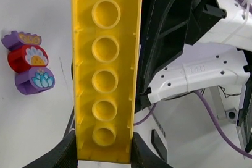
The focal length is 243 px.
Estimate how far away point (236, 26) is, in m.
0.329
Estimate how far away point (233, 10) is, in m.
0.312
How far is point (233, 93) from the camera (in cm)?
85.1
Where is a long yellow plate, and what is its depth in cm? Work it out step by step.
Pixel: (105, 62)
Endpoints: (73, 68), (136, 70)
Size in pixels = √((136 − 73)² + (70 − 68)²) = 63 px
Actual size ≈ 3.1 cm
Distance = focal length × actual size ÷ size in pixels = 243 × 3.1 ÷ 63 = 12.0 cm
